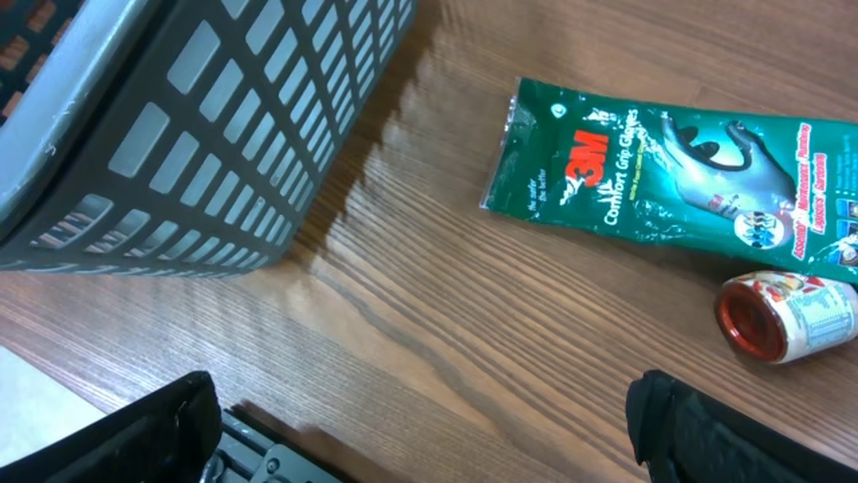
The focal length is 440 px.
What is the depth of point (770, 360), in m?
0.319
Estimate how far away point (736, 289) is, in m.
0.329
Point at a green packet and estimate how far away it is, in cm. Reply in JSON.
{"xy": [731, 183], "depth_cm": 34.1}
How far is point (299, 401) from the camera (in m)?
0.360
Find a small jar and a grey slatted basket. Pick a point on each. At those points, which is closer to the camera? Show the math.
Small jar: pixel (784, 313), depth ≈ 29.7 cm
Grey slatted basket: pixel (165, 188), depth ≈ 17.9 cm
Depths: 17.9 < 29.7
Closer to the camera: grey slatted basket
